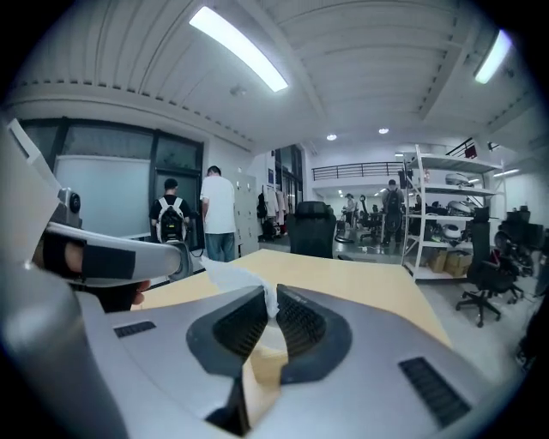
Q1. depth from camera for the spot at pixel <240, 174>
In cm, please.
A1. Around 224.4 centimetres.

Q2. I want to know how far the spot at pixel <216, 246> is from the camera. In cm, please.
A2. Somewhere near 155.3 centimetres.

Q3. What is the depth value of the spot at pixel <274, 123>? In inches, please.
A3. Its depth is about 86.7 inches.

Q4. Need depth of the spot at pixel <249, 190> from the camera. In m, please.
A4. The spot at pixel <249, 190> sits about 2.464 metres away.

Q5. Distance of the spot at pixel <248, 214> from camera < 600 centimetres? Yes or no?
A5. yes

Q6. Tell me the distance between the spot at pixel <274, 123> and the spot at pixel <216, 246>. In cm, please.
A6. ~244.4 centimetres

